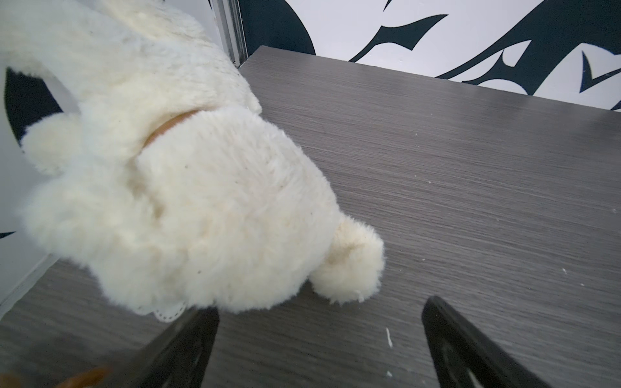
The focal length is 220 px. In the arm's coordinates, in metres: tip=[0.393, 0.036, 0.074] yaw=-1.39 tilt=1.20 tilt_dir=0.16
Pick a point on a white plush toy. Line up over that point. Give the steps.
White plush toy: at (184, 201)
Spot straight below the gripper: (308, 337)
Gap right in the picture ≈ -0.052 m
Gap up in the picture ≈ 0.026 m
Picture right, in the arm's axes = (cos(yaw), sin(yaw)) = (cos(-1.39), sin(-1.39)) = (0.180, -0.984)
Picture up, in the arm's axes = (-sin(yaw), cos(yaw)) = (0.984, 0.180)
Move = gap right × picture right + gap up × picture up = -0.052 × (0.180, -0.984) + 0.026 × (0.984, 0.180) = (0.016, 0.056) m
Goal = tip + move = (0.393, 0.036) + (0.016, 0.056) = (0.409, 0.092) m
Length of the move = √(0.016² + 0.056²) = 0.058 m
Already lined up (within 0.02 m)? 0.058 ≥ 0.02, so no
